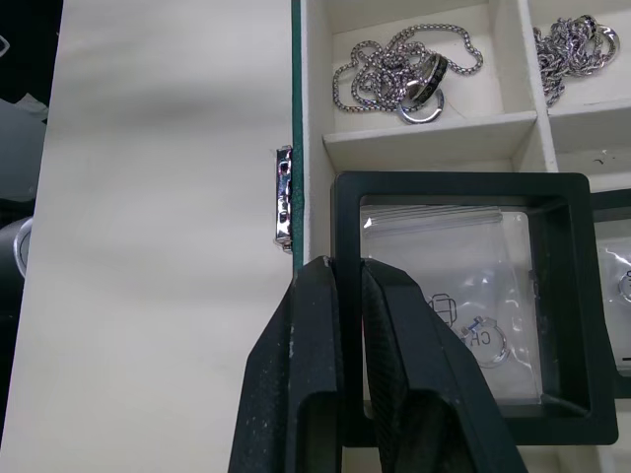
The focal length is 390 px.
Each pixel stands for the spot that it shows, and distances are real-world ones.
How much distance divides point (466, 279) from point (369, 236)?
0.030m

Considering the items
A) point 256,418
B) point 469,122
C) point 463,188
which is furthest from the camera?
point 469,122

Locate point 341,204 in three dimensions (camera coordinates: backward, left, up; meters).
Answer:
(-0.099, -0.007, 0.008)

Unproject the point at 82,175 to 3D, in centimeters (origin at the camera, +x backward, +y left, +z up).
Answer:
(-22.0, 13.4, 3.5)

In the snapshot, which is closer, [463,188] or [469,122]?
[463,188]

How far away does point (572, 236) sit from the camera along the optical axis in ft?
0.323

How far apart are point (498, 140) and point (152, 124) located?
17.9 centimetres

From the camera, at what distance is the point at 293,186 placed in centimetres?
12.5

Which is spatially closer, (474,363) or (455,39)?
(474,363)

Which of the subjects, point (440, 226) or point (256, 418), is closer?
point (256, 418)

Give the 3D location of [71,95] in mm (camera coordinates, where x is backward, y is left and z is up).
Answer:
(-237, 151, 88)

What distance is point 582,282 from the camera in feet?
0.315

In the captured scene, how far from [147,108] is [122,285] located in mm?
101

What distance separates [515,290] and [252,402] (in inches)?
3.19

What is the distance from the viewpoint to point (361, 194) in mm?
99

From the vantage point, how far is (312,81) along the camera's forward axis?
0.444ft

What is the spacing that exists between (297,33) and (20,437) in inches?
9.01

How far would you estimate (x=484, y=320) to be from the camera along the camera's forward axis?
0.345 feet

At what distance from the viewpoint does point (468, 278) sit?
0.352 feet

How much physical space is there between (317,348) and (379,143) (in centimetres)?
10.2

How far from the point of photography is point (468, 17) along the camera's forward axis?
17.5 centimetres

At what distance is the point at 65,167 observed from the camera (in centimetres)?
22.5

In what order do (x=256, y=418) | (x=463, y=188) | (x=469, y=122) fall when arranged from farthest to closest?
(x=469, y=122) → (x=463, y=188) → (x=256, y=418)
